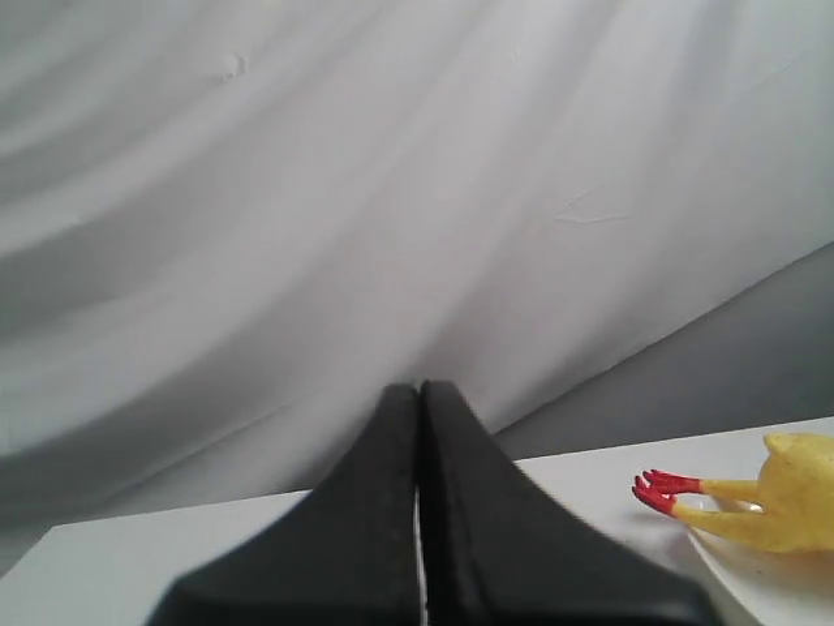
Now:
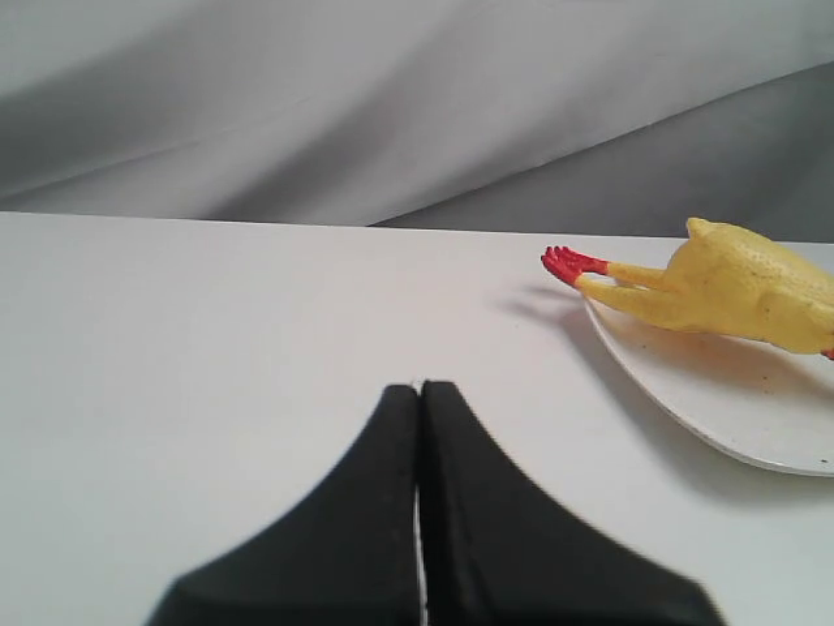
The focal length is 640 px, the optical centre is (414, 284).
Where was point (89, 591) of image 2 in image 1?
out of view
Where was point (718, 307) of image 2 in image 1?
[820, 526]
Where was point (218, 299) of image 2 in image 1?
hidden
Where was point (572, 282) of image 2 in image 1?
[669, 511]
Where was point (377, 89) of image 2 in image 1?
[443, 330]
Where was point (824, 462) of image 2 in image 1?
out of view
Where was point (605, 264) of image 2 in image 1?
[698, 482]
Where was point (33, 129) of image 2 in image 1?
[152, 423]
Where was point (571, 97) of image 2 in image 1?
[623, 302]
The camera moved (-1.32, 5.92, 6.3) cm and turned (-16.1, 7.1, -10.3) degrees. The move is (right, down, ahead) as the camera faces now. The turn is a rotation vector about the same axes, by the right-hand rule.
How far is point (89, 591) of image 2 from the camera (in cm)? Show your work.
In image 1: out of view, so can't triangulate
Depth by eye: about 30.3 cm
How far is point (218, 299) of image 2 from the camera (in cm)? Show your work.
In image 1: hidden, so can't triangulate
Depth by eye: about 54.9 cm
